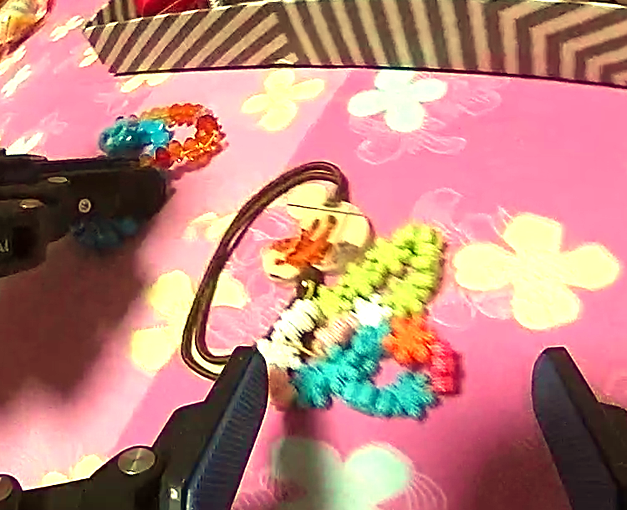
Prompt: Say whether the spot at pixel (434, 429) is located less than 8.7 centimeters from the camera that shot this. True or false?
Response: False.

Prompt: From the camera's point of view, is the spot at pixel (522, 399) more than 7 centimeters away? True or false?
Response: True.

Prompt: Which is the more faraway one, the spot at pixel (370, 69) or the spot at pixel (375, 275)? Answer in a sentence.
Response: The spot at pixel (370, 69) sits farther back.

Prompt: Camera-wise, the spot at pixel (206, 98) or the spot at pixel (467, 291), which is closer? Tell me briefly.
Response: The spot at pixel (467, 291), by the look of it.

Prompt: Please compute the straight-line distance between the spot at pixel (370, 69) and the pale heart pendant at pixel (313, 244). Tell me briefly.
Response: Roughly 9.4 centimeters in a straight line.

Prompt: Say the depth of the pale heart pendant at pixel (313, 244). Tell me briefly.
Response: Estimated at 16.2 centimeters.

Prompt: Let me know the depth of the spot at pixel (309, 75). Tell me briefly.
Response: Approximately 22.3 centimeters.

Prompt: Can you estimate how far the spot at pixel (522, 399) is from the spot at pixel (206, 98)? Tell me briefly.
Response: 19.7 centimeters

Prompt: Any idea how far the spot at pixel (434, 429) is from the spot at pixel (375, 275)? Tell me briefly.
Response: Around 4.7 centimeters, point to point.

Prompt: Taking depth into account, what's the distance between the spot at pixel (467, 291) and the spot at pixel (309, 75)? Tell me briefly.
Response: Around 13.1 centimeters.

